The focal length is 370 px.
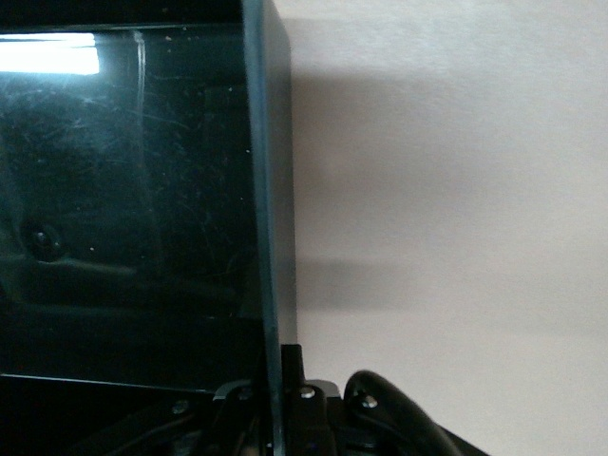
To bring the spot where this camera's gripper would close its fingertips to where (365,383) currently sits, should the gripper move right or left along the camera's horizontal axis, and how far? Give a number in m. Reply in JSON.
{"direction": "right", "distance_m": 0.031}

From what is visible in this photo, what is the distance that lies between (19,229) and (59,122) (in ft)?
0.225

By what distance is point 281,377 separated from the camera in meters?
0.124

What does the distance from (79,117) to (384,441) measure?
7.37 inches

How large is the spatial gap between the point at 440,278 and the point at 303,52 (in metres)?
0.129

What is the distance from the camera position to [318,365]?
0.223 metres

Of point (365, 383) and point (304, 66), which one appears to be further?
point (304, 66)

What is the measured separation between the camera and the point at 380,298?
0.200m

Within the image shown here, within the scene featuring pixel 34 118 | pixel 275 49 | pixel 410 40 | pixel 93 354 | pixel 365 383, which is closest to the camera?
pixel 275 49

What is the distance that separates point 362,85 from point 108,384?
0.226m

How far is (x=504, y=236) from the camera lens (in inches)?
7.07

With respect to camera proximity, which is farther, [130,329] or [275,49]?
[130,329]

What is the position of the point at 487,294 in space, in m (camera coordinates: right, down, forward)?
(0.096, 0.035, 0.193)

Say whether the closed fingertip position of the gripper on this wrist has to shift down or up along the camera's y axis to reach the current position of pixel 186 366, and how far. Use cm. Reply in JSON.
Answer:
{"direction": "down", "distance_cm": 2.3}

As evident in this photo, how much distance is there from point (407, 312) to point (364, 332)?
27 millimetres

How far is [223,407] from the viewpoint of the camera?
0.110m

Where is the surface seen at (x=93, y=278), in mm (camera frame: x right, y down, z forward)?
(-121, 28, 208)

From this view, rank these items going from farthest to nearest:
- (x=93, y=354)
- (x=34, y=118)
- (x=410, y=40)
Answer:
1. (x=93, y=354)
2. (x=34, y=118)
3. (x=410, y=40)

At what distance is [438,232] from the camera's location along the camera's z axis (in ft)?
0.598

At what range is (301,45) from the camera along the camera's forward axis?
0.157 m

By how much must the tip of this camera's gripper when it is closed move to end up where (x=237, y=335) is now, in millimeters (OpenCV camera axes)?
(-29, 2, 48)

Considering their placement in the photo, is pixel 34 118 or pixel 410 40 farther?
pixel 34 118

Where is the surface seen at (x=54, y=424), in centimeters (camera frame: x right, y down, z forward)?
(-13.9, 10.8, 20.1)

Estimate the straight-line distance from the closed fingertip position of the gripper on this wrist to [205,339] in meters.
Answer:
0.071

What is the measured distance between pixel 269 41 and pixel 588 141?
149 mm

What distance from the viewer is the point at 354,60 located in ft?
0.513

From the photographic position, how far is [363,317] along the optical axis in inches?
8.12
